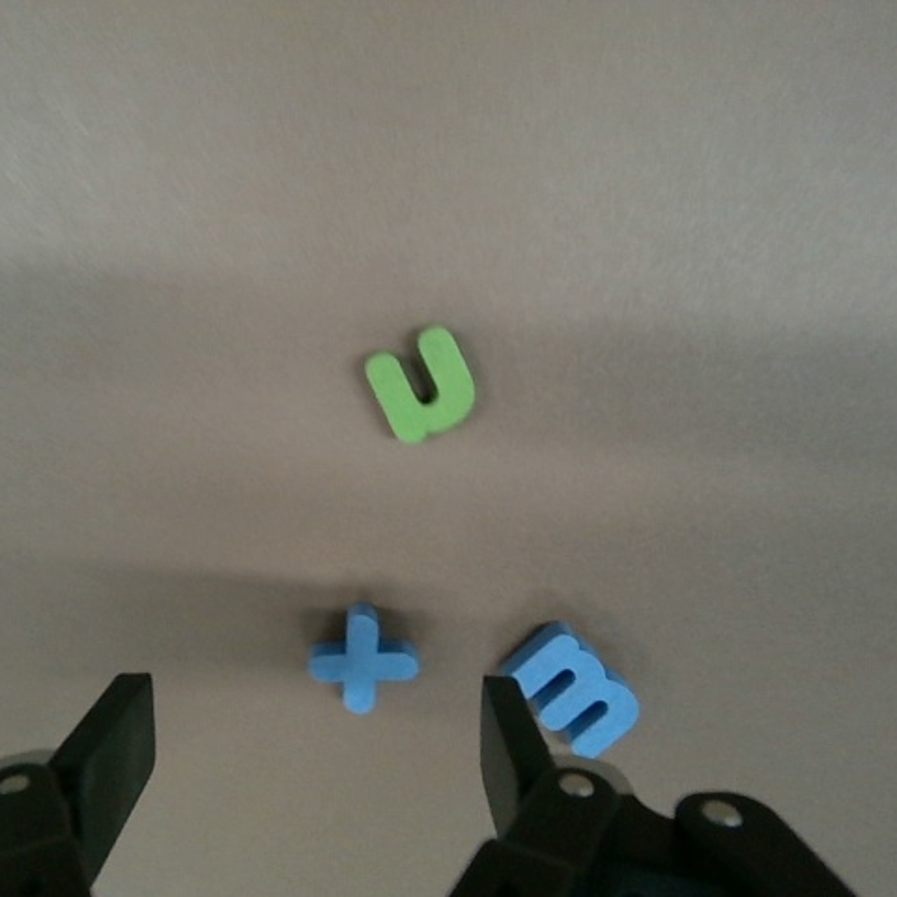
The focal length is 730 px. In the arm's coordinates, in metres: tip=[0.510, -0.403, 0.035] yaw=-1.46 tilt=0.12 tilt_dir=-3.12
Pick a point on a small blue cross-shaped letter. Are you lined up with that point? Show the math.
Small blue cross-shaped letter: at (361, 662)
Spot straight below the gripper: (324, 660)
Gap right in the picture ~ 0.010 m
Gap up in the picture ~ 0.000 m
Picture right, in the arm's axes = (cos(yaw), sin(yaw)) = (cos(-1.46), sin(-1.46)) = (0.111, -0.994)
Picture up, in the arm's axes = (-sin(yaw), cos(yaw)) = (0.994, 0.111)
Move = gap right * picture right + gap up * picture up = 0.010 * (0.111, -0.994) + 0.000 * (0.994, 0.111) = (0.001, -0.010) m
New position = tip + move = (0.510, -0.403) + (0.001, -0.010) = (0.511, -0.413) m
Length of the move = sqrt(0.001**2 + (-0.010)**2) = 0.010 m
Lined up (within 0.02 m)? 0.010 < 0.02, so yes
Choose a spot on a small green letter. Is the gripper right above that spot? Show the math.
Small green letter: at (415, 419)
Spot straight below the gripper: (324, 660)
Gap right in the picture ~ 0.026 m
Gap up in the picture ~ 0.067 m
Picture right, in the arm's axes = (cos(yaw), sin(yaw)) = (cos(-1.46), sin(-1.46)) = (0.111, -0.994)
Picture up, in the arm's axes = (-sin(yaw), cos(yaw)) = (0.994, 0.111)
Move = gap right * picture right + gap up * picture up = 0.026 * (0.111, -0.994) + 0.067 * (0.994, 0.111) = (0.069, -0.018) m
New position = tip + move = (0.510, -0.403) + (0.069, -0.018) = (0.579, -0.421) m
Length of the move = sqrt(0.069**2 + (-0.018)**2) = 0.071 m
Lined up (within 0.02 m)? 0.071 >= 0.02, so no
